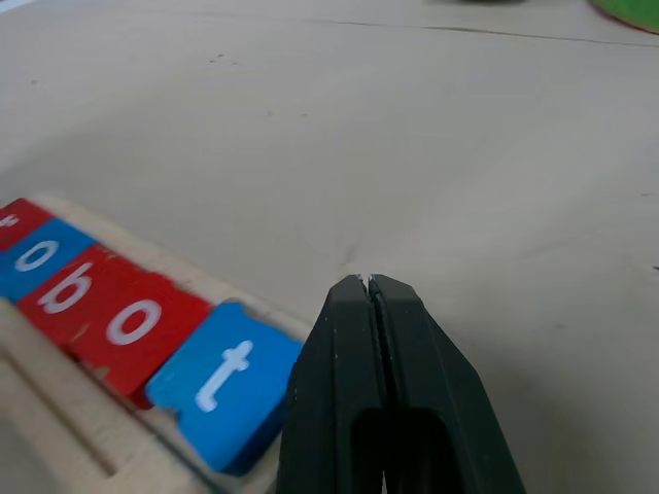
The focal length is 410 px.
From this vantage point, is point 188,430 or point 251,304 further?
point 251,304

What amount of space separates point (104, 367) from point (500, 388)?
9.5 cm

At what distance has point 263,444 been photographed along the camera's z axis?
8.6 centimetres

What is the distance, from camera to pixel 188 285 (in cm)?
12.4

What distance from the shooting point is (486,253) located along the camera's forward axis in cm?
11.3

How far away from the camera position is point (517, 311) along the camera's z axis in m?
0.099

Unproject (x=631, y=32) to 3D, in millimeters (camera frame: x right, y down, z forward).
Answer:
(136, -95, 176)

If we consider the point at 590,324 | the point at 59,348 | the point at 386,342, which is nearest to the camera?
the point at 386,342

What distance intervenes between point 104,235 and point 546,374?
146 mm

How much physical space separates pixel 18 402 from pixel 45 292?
0.033 m

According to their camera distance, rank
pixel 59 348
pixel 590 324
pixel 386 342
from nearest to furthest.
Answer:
pixel 386 342
pixel 590 324
pixel 59 348

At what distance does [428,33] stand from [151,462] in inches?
9.08

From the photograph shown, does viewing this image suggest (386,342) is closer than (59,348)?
Yes

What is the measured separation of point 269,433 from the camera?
8.7 centimetres

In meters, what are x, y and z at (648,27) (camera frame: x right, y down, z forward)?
(0.142, -0.096, 0.174)

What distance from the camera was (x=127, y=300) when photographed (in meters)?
0.117

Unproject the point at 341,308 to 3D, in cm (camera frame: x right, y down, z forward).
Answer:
(0.3, 1.2, 7.8)

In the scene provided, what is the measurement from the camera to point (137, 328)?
10.9 cm

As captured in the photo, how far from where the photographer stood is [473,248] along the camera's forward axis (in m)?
0.115

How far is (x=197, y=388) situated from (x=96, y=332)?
1.54 inches

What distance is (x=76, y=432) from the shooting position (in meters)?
0.098

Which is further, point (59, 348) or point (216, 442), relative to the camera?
point (59, 348)

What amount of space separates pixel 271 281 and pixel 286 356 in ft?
0.106
